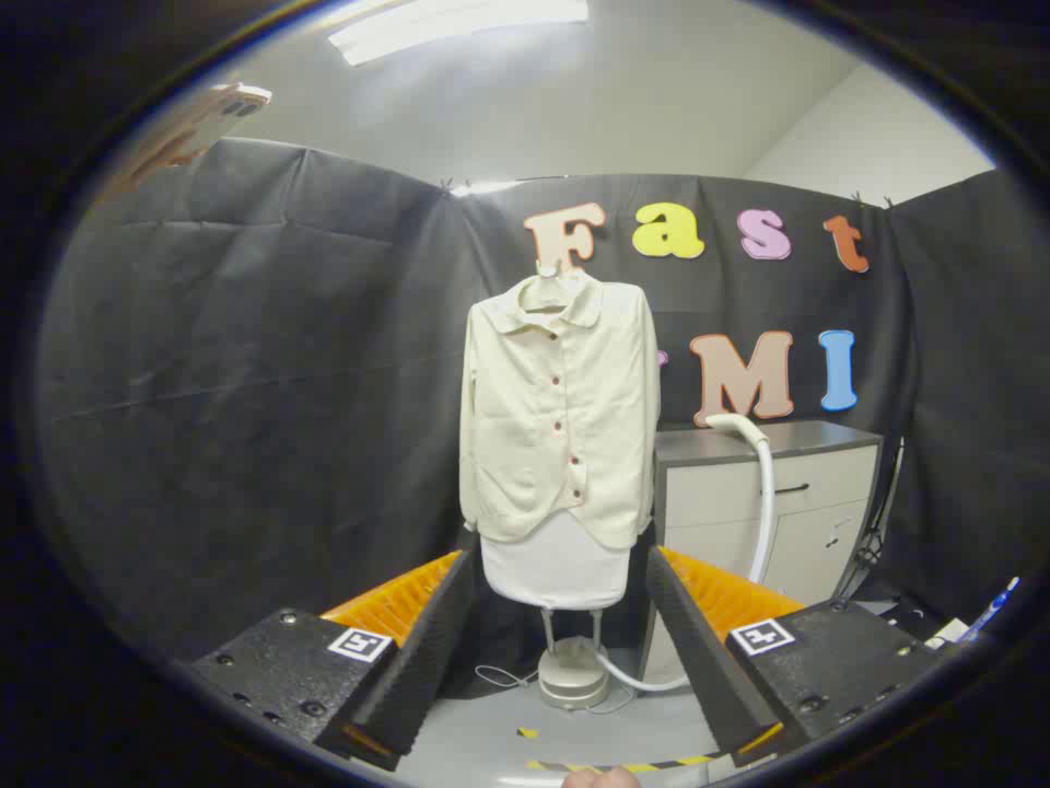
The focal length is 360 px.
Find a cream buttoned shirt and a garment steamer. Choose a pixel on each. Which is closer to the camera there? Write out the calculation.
Cream buttoned shirt: at (561, 384), depth: about 73.2 cm
Garment steamer: at (575, 665), depth: about 84.8 cm
Compare the depths: 73.2 < 84.8
Closer to the camera: cream buttoned shirt
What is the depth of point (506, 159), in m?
1.094
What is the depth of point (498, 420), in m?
0.768
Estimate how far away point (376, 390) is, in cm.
79.8
